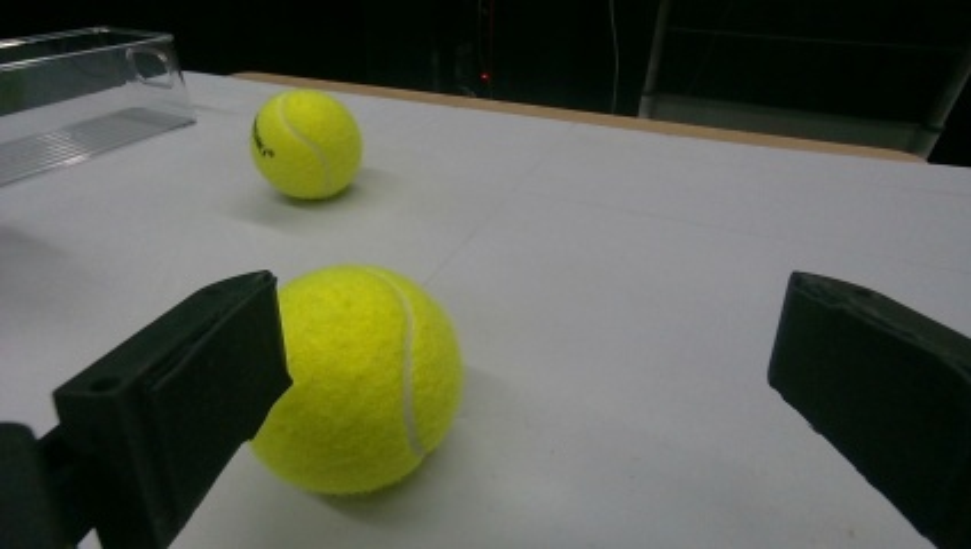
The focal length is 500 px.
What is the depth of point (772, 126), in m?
1.470
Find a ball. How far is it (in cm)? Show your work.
Pixel: (358, 419)
Edge pixels: (343, 492), (383, 269)
Apparent size = sqrt((383 - 343)**2 + (492 - 269)**2) = 227 px
Actual size ~ 6.2 cm
Distance from the camera = focal length * actual size / apparent size = 500 * 6.2 / 227 = 13.7 cm
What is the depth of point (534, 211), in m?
0.303
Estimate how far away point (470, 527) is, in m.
0.144
